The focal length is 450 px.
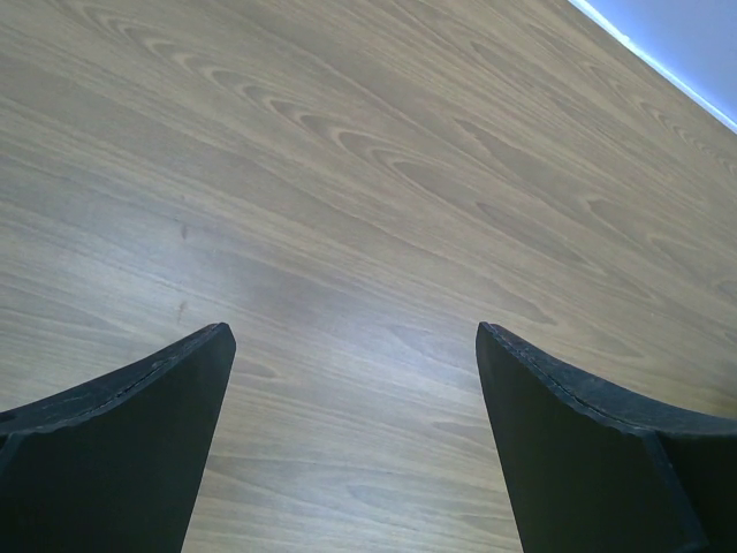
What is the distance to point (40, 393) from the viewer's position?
290mm

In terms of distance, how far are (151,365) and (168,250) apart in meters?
0.25

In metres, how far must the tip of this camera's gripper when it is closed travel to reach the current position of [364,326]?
0.24

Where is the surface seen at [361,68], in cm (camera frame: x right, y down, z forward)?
(-1.0, -19.8, 41.4)

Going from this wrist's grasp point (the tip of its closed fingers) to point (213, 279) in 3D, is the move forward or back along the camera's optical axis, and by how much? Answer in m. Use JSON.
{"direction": "forward", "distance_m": 0.191}

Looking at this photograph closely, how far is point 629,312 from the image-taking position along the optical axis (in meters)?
0.51

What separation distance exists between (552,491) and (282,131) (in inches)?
13.74

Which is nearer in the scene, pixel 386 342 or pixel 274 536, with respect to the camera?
pixel 274 536

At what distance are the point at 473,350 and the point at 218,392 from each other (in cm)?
32.1

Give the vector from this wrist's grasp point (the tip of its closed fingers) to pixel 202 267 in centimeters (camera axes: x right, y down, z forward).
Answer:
(-12.2, -2.8, 18.9)

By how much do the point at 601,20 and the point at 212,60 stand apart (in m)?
0.49

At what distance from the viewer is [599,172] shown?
20.63 inches

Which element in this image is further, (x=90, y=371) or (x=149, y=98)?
(x=149, y=98)

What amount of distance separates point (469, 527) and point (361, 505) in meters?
0.11

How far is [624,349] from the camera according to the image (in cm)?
50.4

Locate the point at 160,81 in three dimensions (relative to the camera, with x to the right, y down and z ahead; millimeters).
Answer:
(-162, -155, 343)

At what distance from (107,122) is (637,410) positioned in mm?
371

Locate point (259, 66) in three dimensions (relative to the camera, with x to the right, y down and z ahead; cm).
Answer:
(-9.4, -18.2, 37.5)

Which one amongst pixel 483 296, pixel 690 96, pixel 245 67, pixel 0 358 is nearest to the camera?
pixel 0 358

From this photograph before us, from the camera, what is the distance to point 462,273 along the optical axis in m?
0.43

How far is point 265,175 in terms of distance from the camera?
1.201 ft

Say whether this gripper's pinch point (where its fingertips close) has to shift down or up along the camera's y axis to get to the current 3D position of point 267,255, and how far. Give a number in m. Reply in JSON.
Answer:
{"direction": "up", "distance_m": 0.038}

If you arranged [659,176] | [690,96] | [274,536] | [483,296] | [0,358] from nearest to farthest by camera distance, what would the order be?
[0,358] < [274,536] < [483,296] < [659,176] < [690,96]

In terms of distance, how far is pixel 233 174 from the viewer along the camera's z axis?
356 mm

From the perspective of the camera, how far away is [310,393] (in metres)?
0.36

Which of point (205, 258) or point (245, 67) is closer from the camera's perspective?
point (205, 258)

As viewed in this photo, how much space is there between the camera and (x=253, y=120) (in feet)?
1.21
